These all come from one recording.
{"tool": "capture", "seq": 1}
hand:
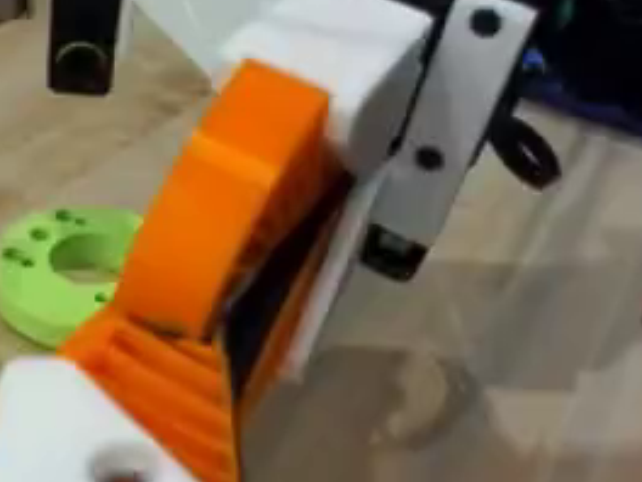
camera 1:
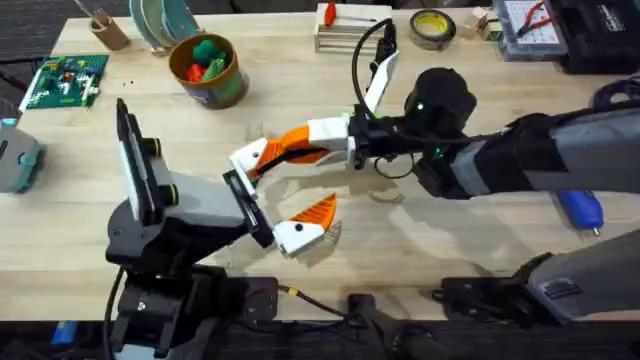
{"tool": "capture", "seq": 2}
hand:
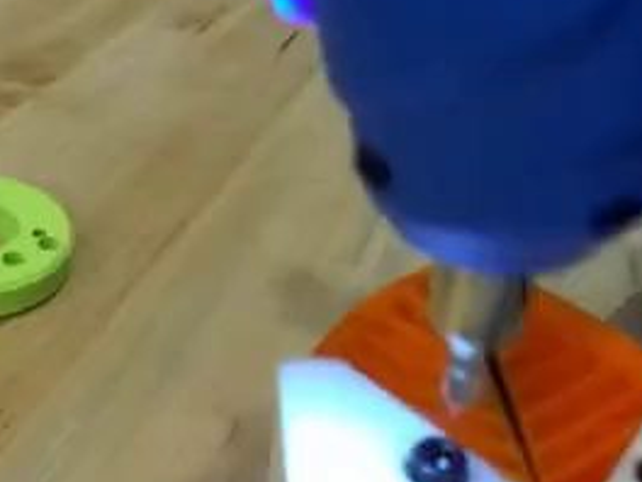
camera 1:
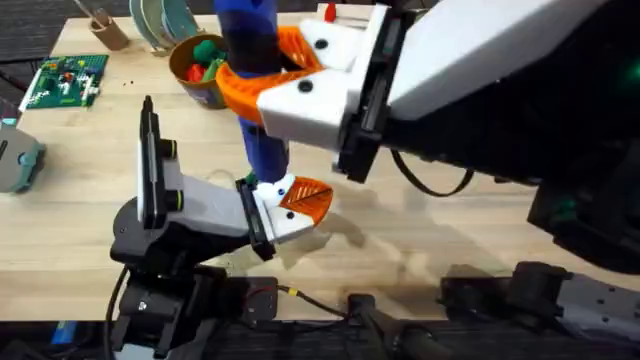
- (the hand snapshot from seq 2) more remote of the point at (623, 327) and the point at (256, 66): The point at (256, 66).
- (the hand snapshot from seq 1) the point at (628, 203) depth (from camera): 22.7 inches.
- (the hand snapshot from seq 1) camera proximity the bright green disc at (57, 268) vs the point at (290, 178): The point at (290, 178).
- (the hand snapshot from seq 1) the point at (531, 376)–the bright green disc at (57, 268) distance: 9.0 inches.
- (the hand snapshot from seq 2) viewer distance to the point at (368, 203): 20.5 inches.
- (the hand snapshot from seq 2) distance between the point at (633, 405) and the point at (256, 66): 20.7 inches.
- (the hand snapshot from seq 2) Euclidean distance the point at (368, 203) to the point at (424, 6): 17.5 inches.
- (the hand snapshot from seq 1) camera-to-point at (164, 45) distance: 24.9 inches.
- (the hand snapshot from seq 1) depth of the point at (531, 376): 16.8 inches.
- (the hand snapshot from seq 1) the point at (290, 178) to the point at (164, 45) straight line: 19.3 inches.
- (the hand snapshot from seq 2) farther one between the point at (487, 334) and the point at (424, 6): The point at (487, 334).
